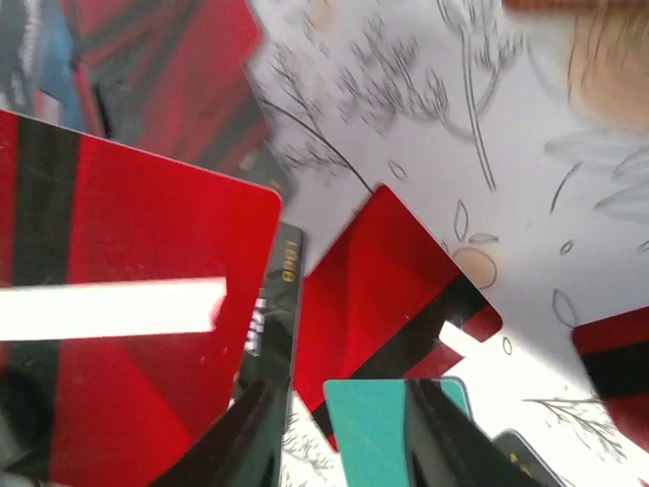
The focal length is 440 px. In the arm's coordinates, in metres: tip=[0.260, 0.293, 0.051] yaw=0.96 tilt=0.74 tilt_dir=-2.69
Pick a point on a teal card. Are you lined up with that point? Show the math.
Teal card: pixel (365, 403)
Where the gripper would land if lowered straight down: (435, 353)
Offset right in the image ≈ -0.026 m
Offset up in the image ≈ -0.023 m
Image right, in the arm's axes = (cos(yaw), sin(yaw)) = (cos(0.96), sin(0.96)) = (0.574, 0.819)
Image up, in the arm's axes = (-sin(yaw), cos(yaw)) = (-0.819, 0.574)
Move = offset right * image right + offset up * image up = -0.026 * (0.574, 0.819) + (-0.023) * (-0.819, 0.574) = (0.004, -0.034) m
New position = tip + move = (0.260, 0.293) + (0.004, -0.034) = (0.264, 0.259) m
Distance to move = sqrt(0.004^2 + (-0.034)^2) = 0.034 m
Lined up (within 0.02 m)? 0.034 >= 0.02, so no
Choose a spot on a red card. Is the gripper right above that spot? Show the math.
Red card: pixel (102, 213)
Where the gripper would land if lowered straight down: (435, 353)
Offset right in the image ≈ -0.023 m
Offset up in the image ≈ 0.042 m
Image right, in the arm's axes = (cos(yaw), sin(yaw)) = (cos(0.96), sin(0.96)) = (0.574, 0.819)
Image up, in the arm's axes = (-sin(yaw), cos(yaw)) = (-0.819, 0.574)
Move = offset right * image right + offset up * image up = -0.023 * (0.574, 0.819) + 0.042 * (-0.819, 0.574) = (-0.048, 0.005) m
New position = tip + move = (0.260, 0.293) + (-0.048, 0.005) = (0.212, 0.298) m
Distance to move = sqrt((-0.048)^2 + 0.005^2) = 0.048 m
Lined up (within 0.02 m)? 0.048 >= 0.02, so no
